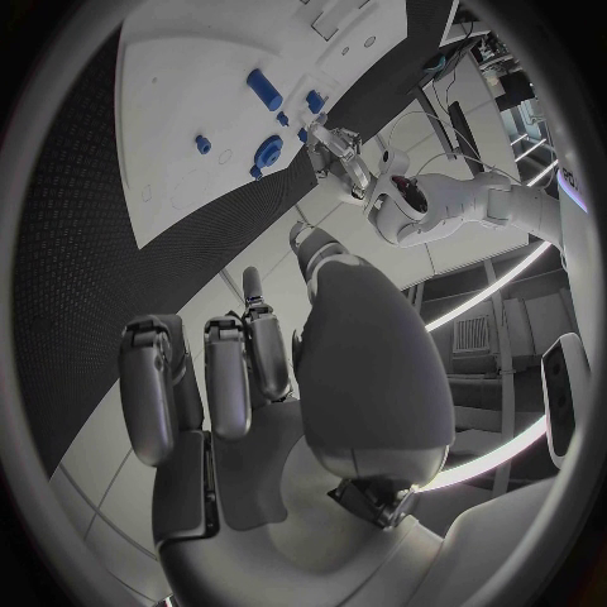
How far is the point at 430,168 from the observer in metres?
0.928

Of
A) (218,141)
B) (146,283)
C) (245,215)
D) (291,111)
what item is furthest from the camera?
(245,215)

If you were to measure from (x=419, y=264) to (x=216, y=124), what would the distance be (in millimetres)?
1698

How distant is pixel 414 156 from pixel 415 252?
671mm

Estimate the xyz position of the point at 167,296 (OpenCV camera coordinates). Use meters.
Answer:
(-0.415, -0.017, 0.447)

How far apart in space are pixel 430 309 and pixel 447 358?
2.584 ft

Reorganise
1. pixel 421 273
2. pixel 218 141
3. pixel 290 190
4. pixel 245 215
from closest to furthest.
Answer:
1. pixel 218 141
2. pixel 245 215
3. pixel 290 190
4. pixel 421 273

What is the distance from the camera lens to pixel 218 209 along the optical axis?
33.7 cm

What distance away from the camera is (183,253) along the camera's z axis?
0.352 metres

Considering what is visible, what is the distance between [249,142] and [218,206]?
0.505ft

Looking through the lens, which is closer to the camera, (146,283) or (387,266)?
(146,283)

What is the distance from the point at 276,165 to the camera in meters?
0.365

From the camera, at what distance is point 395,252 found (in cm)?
139.6

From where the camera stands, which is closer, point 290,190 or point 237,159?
point 237,159

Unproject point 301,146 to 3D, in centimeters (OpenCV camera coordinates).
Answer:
(0.7, -32.4, 36.9)

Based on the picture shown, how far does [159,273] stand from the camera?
313 millimetres

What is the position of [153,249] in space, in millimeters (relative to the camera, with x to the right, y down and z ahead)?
(-260, -77, 235)

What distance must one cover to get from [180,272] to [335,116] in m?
0.543

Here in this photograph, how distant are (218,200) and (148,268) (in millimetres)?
181

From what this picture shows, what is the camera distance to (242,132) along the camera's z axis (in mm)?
182

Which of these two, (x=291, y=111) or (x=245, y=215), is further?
(x=245, y=215)

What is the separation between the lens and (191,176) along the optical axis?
176 mm

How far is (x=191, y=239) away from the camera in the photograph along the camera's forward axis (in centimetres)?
33.8
